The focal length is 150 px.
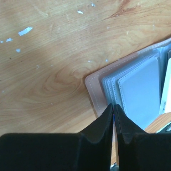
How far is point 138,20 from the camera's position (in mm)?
130

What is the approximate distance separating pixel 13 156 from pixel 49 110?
4.19 inches

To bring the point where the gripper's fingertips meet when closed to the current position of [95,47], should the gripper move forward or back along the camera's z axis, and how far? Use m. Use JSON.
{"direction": "back", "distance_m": 0.019}

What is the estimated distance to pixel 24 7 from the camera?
99 mm

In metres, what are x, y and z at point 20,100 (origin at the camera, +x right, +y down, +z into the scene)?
(-0.048, 0.012, 0.125)

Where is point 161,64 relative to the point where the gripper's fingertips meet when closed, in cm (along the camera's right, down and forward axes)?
(5.4, -4.2, 0.7)

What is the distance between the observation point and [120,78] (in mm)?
132

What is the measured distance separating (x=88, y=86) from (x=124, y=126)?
0.207 ft

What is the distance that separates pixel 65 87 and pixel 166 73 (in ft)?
0.345

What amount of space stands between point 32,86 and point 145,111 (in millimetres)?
121

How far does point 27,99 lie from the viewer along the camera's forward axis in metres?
0.126

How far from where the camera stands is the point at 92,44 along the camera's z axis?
12.5 cm

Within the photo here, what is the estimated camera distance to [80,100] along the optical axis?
5.79 inches

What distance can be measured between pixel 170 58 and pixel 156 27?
0.034m

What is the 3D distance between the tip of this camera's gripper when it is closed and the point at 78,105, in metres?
0.033

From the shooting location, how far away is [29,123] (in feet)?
0.451

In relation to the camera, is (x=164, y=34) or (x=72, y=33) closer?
(x=72, y=33)

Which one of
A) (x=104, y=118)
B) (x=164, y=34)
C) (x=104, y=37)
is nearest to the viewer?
(x=104, y=118)

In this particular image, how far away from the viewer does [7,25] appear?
0.100 metres

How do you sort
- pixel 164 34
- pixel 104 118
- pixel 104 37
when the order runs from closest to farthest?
pixel 104 118
pixel 104 37
pixel 164 34

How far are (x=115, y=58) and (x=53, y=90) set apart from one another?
0.201 ft

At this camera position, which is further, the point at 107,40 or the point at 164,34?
the point at 164,34

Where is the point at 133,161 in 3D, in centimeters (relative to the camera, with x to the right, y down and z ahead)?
(1.1, 1.8, 3.4)

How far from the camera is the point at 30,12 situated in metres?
0.101

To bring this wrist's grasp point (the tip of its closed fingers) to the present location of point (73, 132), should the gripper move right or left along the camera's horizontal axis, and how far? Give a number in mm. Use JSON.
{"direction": "left", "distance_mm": 38}

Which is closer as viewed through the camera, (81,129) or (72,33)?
(72,33)

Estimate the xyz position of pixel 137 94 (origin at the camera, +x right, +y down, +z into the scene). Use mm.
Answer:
(53, 9, 151)
